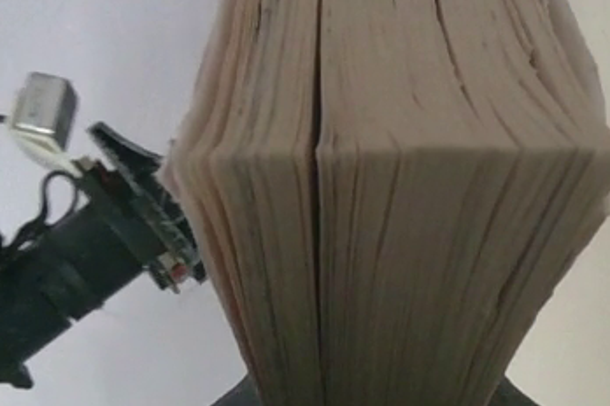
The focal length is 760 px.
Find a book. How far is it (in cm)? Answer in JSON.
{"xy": [390, 174], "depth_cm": 6.9}
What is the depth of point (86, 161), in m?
0.470
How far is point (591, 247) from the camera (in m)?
0.352
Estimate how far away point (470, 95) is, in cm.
7.3
